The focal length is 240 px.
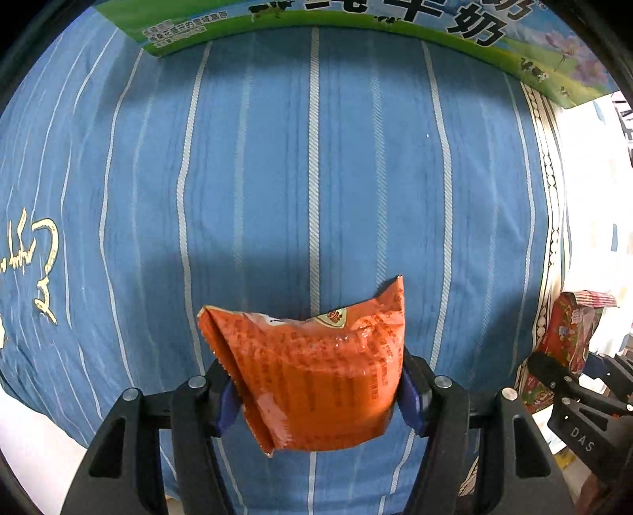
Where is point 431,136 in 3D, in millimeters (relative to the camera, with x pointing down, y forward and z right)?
(-52, 78, 45)

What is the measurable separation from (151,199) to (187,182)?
0.019 metres

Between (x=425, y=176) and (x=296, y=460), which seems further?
(x=296, y=460)

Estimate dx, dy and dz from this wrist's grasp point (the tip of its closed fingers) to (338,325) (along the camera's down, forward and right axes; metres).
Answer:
(-0.014, -0.044, 0.008)

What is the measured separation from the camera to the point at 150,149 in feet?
0.259

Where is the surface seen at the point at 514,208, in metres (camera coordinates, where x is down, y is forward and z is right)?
(-0.028, 0.084, 0.092)

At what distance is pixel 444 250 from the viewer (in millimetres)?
88

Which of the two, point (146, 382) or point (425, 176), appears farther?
point (146, 382)

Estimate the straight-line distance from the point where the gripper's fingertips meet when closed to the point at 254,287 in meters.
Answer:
0.055

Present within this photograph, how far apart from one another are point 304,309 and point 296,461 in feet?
0.355

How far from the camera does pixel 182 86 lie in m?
0.074

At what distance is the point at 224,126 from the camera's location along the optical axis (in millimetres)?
78

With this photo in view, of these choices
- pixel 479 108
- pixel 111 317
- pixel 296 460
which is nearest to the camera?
pixel 479 108

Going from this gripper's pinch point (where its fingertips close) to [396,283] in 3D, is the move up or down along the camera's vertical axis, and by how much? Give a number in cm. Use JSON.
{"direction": "up", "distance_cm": 2.9}

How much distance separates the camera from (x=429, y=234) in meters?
0.086

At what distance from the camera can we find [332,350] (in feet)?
0.252

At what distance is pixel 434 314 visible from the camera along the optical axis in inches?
3.70

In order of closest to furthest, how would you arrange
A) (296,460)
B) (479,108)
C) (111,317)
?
(479,108)
(111,317)
(296,460)

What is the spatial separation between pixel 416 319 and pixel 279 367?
59mm

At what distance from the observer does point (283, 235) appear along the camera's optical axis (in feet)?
0.282

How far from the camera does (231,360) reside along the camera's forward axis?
3.00 inches

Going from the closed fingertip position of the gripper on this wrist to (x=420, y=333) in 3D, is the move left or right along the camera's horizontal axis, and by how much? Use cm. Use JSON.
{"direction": "right", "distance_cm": 4.4}

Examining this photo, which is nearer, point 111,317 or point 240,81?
point 240,81

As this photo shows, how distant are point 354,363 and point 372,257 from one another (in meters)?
0.038

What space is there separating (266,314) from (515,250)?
11.8 centimetres

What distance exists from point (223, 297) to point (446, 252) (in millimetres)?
91

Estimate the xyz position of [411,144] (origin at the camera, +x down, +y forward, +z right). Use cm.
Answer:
(-4.7, 7.9, 3.5)
